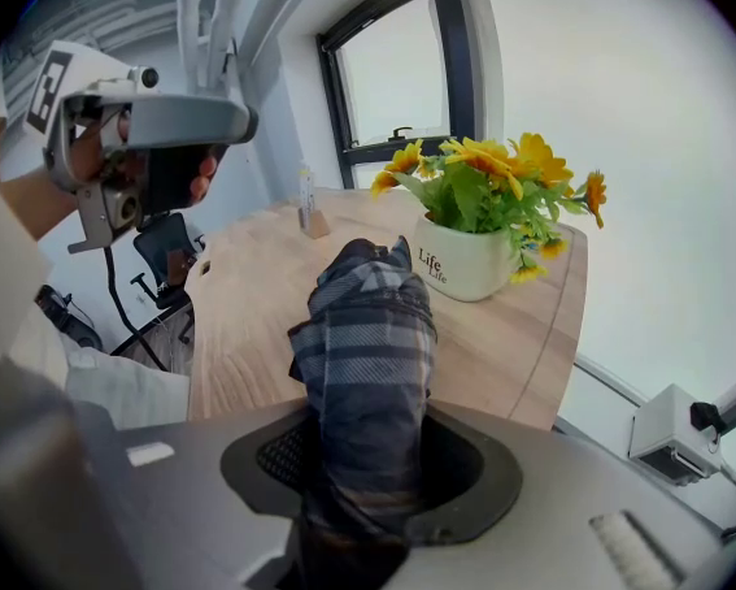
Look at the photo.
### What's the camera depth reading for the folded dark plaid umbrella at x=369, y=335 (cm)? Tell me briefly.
About 7.9 cm.

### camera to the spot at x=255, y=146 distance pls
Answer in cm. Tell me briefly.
Roughly 129.8 cm.

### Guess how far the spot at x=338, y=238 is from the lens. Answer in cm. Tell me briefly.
Looks like 41.3 cm.

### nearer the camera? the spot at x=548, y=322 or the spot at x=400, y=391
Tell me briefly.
The spot at x=400, y=391 is closer.

